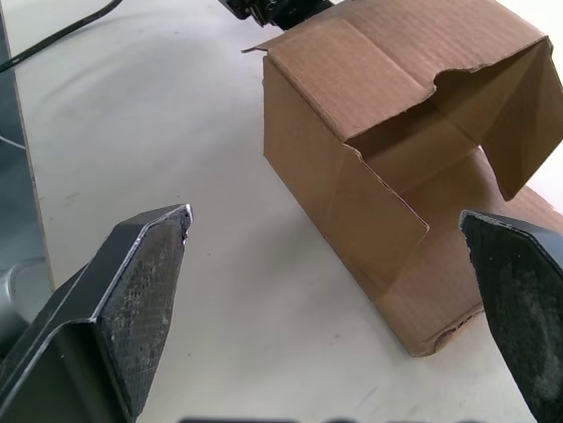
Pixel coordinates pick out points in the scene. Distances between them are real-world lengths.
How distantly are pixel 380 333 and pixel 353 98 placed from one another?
9.7cm

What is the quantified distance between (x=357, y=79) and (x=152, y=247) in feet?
0.360

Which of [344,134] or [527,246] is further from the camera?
[344,134]

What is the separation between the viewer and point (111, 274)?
0.067 m

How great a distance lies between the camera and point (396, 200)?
13.1 cm

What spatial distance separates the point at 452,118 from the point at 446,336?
0.382 ft

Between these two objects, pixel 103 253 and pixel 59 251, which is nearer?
pixel 103 253

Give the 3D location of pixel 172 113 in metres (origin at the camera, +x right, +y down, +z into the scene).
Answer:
(-0.067, -0.060, 0.241)

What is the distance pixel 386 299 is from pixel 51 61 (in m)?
0.286

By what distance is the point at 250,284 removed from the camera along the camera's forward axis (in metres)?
0.183

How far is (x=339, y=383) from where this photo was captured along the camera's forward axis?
0.517ft

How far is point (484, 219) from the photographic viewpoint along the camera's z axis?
96 millimetres

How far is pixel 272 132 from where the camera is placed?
19.5 cm

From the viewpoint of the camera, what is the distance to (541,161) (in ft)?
0.568

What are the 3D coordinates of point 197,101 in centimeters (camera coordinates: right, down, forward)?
(-5.2, -6.7, 24.2)

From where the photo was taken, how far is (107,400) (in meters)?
0.065

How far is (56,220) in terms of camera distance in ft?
0.701

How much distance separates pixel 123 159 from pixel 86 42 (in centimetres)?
12.8

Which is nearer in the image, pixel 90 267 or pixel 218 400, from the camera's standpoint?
pixel 90 267

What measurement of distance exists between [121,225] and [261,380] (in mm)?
104

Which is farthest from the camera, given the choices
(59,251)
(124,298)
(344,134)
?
(59,251)

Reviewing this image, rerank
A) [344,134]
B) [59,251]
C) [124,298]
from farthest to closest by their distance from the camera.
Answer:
[59,251] > [344,134] > [124,298]

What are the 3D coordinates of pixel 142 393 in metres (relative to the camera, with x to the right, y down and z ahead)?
(-0.025, 0.033, 0.072)
